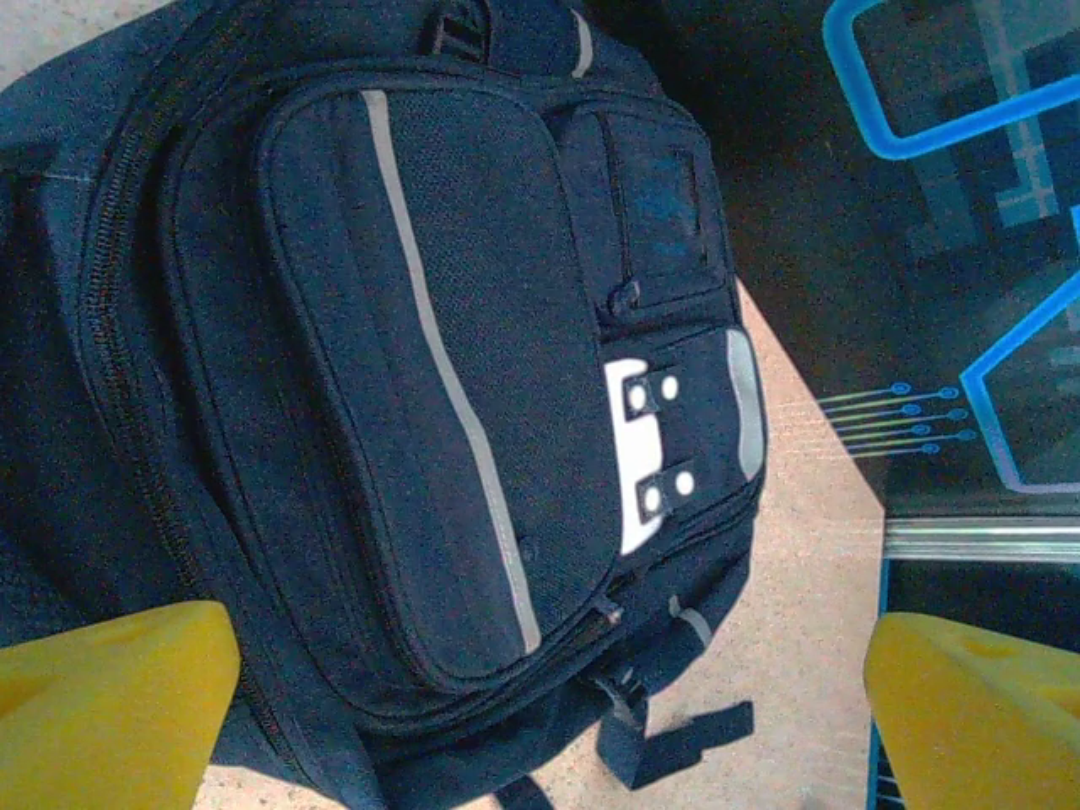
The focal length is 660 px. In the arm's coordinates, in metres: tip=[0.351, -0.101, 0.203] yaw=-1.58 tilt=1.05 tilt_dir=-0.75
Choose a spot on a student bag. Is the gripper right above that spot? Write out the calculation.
Student bag: at (424, 388)
Where the gripper would land: (154, 594)
Gap right in the image ≈ 0.071 m
Gap up in the image ≈ 0.071 m
Image right, in the arm's axes = (cos(yaw), sin(yaw)) = (cos(-1.58), sin(-1.58)) = (-0.009, -1.000)
Image up, in the arm's axes = (-sin(yaw), cos(yaw)) = (1.000, -0.009)
Move = gap right * image right + gap up * image up = 0.071 * (-0.009, -1.000) + 0.071 * (1.000, -0.009) = (0.070, -0.072) m
Target = tip + move = (0.351, -0.101) + (0.070, -0.072) = (0.421, -0.173) m
Distance to move = sqrt(0.070^2 + (-0.072)^2) = 0.100 m
Lined up (within 0.02 m)? 0.100 >= 0.02, so no
